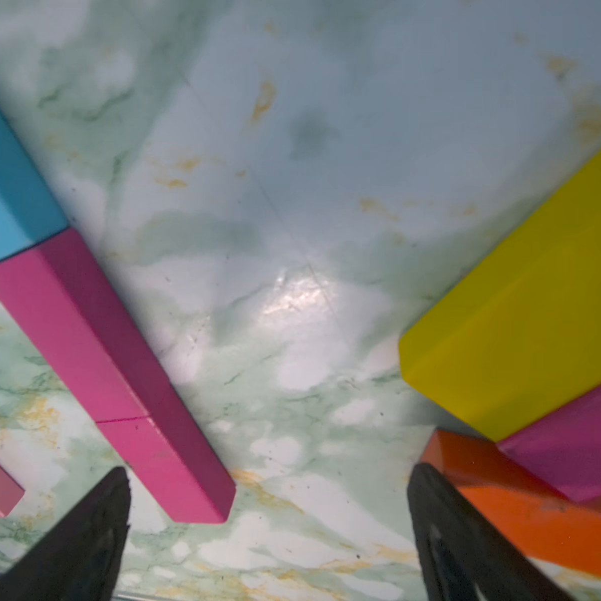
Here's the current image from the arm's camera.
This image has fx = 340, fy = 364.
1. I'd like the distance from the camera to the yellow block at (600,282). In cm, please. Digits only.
6.1
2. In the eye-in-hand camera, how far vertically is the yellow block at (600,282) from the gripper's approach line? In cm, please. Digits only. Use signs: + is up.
+6.2
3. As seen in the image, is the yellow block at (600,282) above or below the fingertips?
Above
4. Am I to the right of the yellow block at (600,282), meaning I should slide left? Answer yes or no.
No
